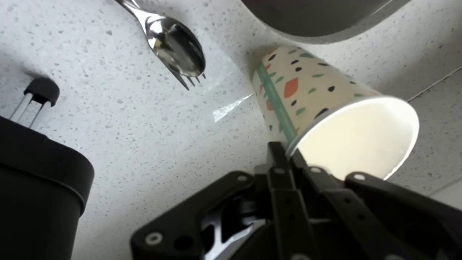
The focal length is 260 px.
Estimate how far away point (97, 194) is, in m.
0.299
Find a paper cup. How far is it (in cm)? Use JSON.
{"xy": [306, 83], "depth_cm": 16.4}
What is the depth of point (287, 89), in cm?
17.1
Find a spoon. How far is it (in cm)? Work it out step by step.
Location: (180, 47)
Edge pixels: (151, 47), (179, 21)
Span in the image = sqrt((179 - 151)^2 + (47 - 21)^2) = 38 px
Real span ≈ 2.7 cm
Distance from the camera = focal length * real span / span in the image = 260 * 2.7 / 38 = 18.5 cm
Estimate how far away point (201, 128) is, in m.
0.272
